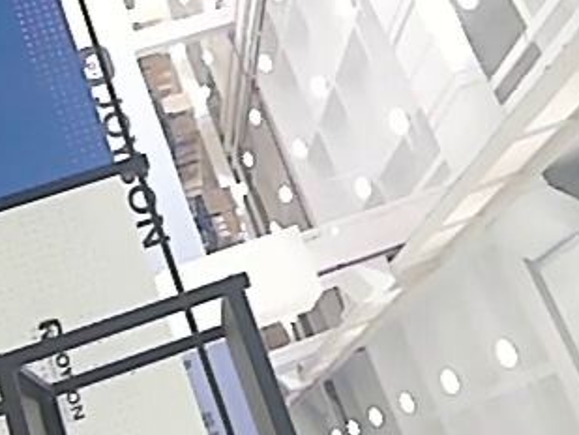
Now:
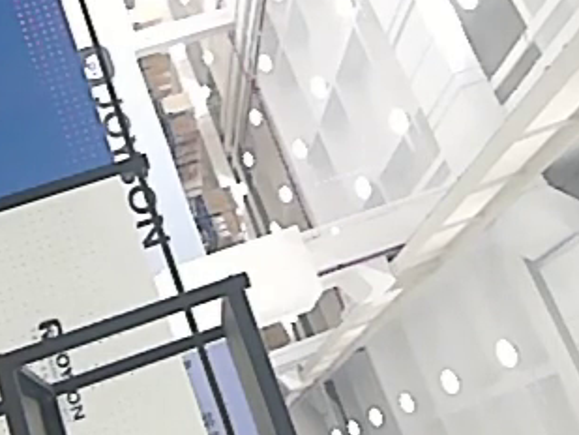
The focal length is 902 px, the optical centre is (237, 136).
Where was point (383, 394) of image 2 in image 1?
[382, 394]
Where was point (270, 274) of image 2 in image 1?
[270, 274]
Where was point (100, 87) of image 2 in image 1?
[99, 87]
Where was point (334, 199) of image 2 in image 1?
[334, 199]
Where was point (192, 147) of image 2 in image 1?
[191, 147]
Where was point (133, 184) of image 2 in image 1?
[133, 184]
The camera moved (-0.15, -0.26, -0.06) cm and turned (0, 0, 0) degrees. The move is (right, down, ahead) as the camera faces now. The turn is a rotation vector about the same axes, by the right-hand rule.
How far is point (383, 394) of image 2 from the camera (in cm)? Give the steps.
In image 1: (382, 394)
Lens distortion: small
Corrected for the turn = (382, 394) rotated by (0, 0, 0) degrees = (382, 394)
Shift in x = 382 - 383 = -1 px, too small to triangulate
Depth by eye ≈ 631.7 cm
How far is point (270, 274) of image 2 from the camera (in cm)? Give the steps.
In image 1: (270, 274)
Lens distortion: small
Corrected for the turn = (270, 274) rotated by (0, 0, 0) degrees = (270, 274)
Shift in x = 270 - 270 = 0 px, too small to triangulate
Depth by eye ≈ 551.5 cm
